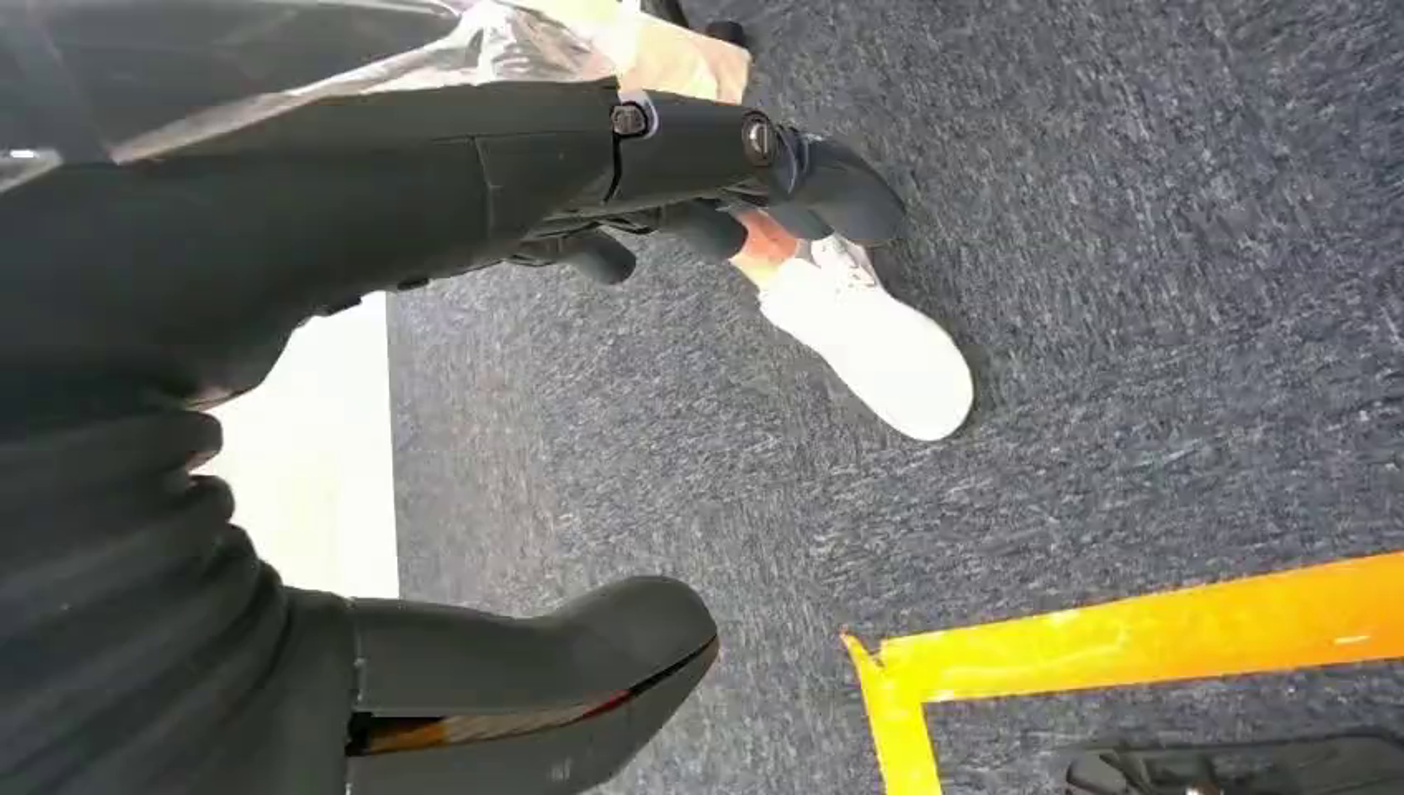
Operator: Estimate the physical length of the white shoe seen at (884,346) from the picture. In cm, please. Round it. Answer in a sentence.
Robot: Based on the photo, the length of the white shoe seen at (884,346) is estimated at 21 centimeters.
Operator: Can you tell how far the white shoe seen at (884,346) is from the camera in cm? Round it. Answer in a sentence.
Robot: Seen from the camera, the white shoe seen at (884,346) lies at a depth of 63 centimeters.
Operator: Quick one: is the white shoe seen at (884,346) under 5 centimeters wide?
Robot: no
